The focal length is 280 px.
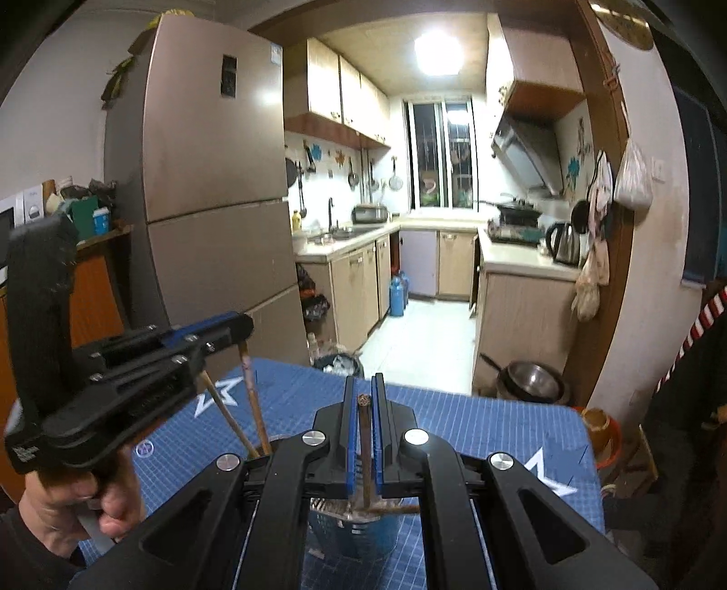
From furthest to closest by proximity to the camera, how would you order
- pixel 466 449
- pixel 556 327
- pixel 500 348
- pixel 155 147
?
pixel 500 348 → pixel 556 327 → pixel 155 147 → pixel 466 449

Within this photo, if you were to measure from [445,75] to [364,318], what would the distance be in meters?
2.408

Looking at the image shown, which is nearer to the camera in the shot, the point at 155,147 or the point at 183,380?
the point at 183,380

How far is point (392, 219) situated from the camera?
2936mm

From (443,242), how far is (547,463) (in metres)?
2.465

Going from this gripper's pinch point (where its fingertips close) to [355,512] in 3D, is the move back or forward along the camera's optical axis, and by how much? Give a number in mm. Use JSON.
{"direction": "forward", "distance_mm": 51}

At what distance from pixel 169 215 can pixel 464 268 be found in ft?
8.209

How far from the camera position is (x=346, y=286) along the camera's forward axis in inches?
67.67

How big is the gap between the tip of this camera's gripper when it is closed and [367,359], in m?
1.851

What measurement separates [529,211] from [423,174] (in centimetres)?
174.0

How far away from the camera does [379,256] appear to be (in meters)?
2.203

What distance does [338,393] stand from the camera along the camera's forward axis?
531 mm

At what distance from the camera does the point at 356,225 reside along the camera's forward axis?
8.853ft

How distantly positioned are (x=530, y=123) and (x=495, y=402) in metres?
1.777

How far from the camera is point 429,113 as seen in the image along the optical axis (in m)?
2.551

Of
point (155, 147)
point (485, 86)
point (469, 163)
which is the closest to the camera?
point (155, 147)

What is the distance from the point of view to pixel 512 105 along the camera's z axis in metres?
1.103

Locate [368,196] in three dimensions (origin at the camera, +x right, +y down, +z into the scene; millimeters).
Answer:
(73, -1299, 3046)

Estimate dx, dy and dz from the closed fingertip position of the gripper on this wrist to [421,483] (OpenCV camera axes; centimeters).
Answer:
(1.6, 1.4, -6.1)

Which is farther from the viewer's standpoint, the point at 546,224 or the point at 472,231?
the point at 472,231

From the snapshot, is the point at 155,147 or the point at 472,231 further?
the point at 472,231

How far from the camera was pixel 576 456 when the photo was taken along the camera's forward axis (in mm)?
303

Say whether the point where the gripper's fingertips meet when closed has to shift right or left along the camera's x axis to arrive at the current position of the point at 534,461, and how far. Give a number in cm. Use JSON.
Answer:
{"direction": "right", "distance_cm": 26.2}

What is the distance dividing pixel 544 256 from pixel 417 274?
1.599m

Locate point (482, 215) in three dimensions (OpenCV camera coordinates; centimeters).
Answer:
(131.5, -102.9, 275.3)

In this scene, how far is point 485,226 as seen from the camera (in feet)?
7.476

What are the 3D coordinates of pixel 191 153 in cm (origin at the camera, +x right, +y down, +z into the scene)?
(-47.2, -42.9, 57.7)
